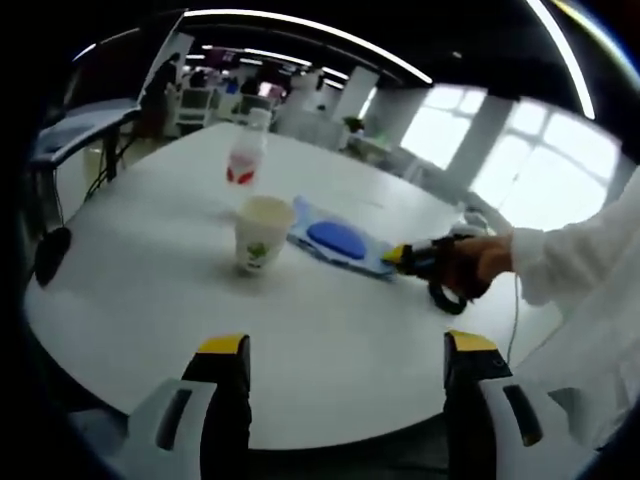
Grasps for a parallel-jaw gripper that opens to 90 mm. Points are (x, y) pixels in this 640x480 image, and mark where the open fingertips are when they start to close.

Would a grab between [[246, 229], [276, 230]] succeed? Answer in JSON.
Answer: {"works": false, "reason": "too_narrow"}

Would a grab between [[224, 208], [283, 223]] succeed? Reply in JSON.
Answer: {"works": false, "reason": "finger_hits_object"}

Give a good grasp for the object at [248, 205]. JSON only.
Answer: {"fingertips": [[228, 222], [297, 238]]}

